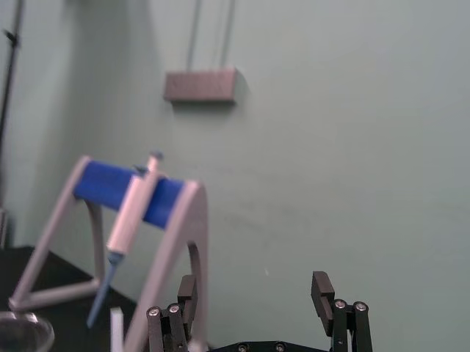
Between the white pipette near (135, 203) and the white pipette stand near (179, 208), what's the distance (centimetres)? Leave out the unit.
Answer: 7
